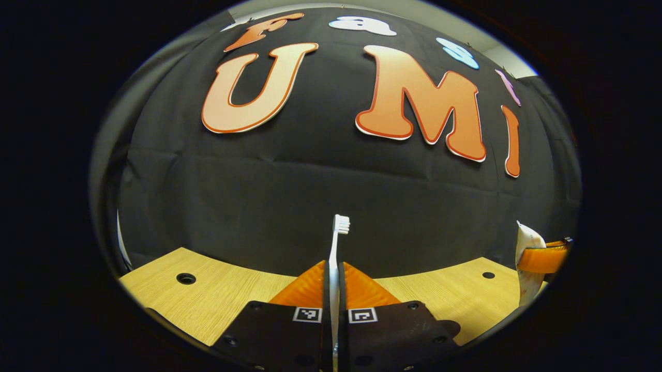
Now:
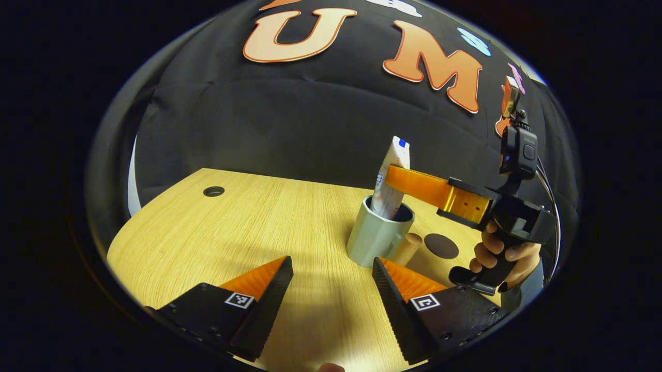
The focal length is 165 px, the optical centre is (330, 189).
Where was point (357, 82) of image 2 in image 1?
[325, 156]
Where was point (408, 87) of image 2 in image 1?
[394, 150]
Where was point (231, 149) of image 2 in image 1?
[204, 234]
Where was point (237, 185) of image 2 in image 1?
[209, 276]
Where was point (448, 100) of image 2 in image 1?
[449, 154]
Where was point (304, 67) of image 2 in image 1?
[260, 139]
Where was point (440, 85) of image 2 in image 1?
[437, 135]
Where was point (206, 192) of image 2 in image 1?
[179, 277]
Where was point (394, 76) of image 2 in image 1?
[374, 137]
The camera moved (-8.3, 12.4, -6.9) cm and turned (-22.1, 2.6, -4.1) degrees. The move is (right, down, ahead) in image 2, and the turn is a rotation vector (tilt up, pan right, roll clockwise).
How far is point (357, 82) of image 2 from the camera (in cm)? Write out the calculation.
In image 1: (325, 156)
Lens distortion: too large to triangulate
Depth ≈ 34.3 cm
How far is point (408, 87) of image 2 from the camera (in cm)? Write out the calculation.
In image 1: (394, 150)
Lens distortion: too large to triangulate
Depth ≈ 33.8 cm
